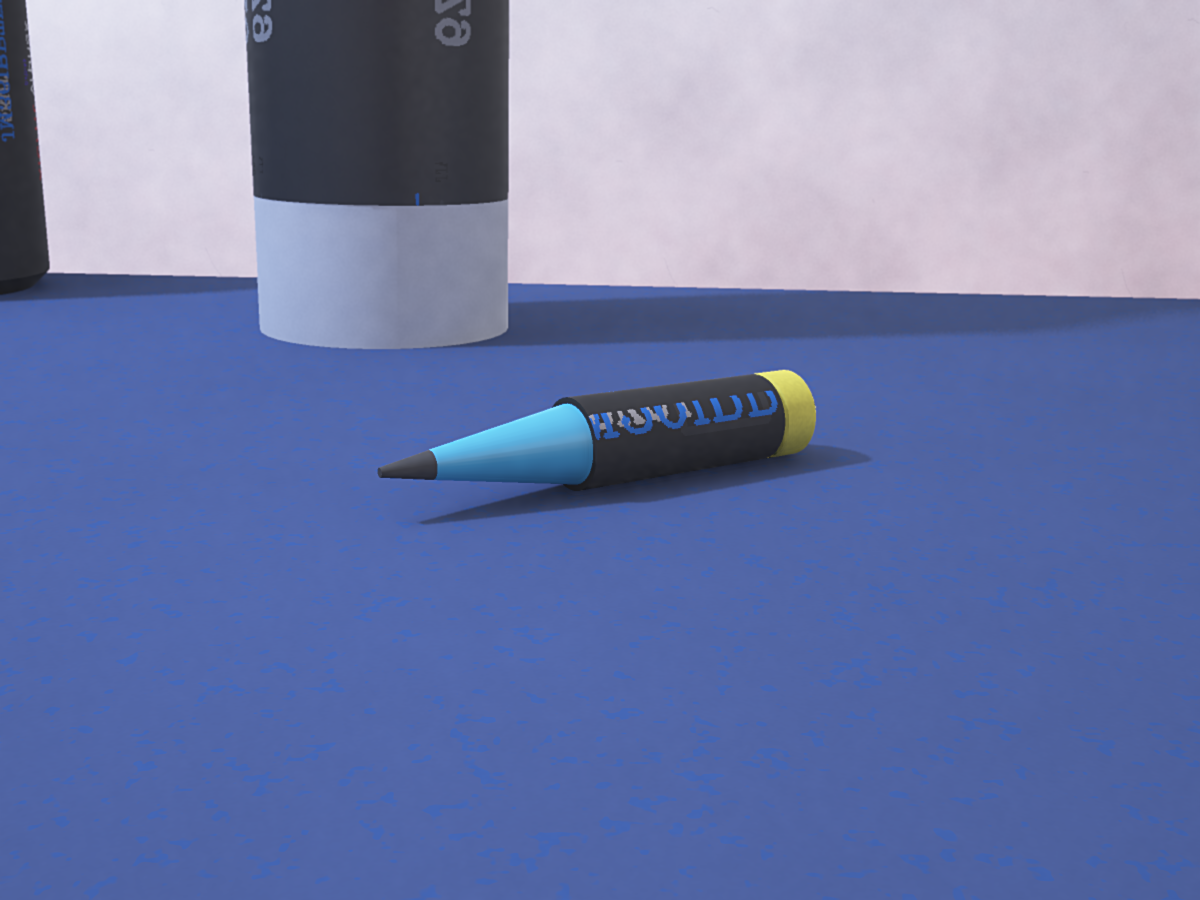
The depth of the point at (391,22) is 33.6 cm.
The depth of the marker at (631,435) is 22.6 cm.
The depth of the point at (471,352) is 35.7 cm.
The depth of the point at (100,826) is 12.1 cm.
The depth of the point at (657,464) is 23.1 cm.
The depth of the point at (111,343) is 35.7 cm.
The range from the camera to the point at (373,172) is 34.5 cm.
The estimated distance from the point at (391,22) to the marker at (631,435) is 16.8 cm.
